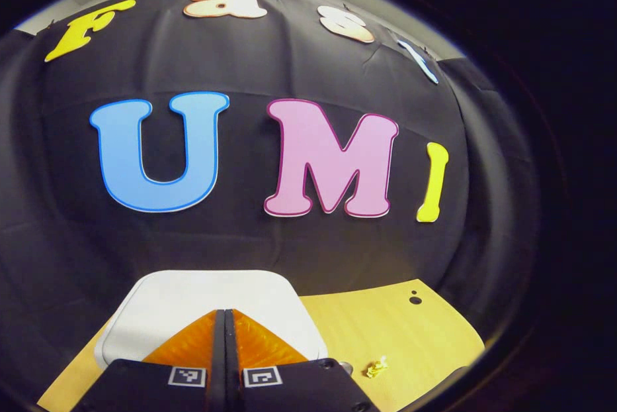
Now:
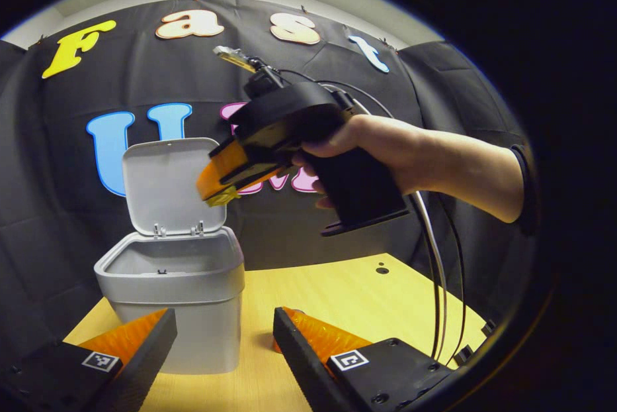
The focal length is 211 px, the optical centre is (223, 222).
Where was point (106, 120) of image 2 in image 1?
[115, 110]
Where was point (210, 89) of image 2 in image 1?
[253, 78]
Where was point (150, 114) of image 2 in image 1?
[173, 104]
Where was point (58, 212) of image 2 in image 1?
[56, 218]
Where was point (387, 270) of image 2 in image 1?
[419, 300]
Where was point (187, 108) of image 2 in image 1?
[223, 100]
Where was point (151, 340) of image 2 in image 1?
on the gripper
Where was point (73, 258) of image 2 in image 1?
[74, 270]
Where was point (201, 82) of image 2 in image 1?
[241, 69]
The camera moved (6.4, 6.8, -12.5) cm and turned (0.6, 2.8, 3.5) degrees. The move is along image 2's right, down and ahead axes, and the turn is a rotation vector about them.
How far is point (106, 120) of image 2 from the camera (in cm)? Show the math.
Same point in image 1: (115, 110)
Lens distortion: too large to triangulate
Depth by eye ~ 50.4 cm
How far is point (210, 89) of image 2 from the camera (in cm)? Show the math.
Same point in image 1: (253, 78)
Lens distortion: too large to triangulate
Depth by eye ~ 49.7 cm
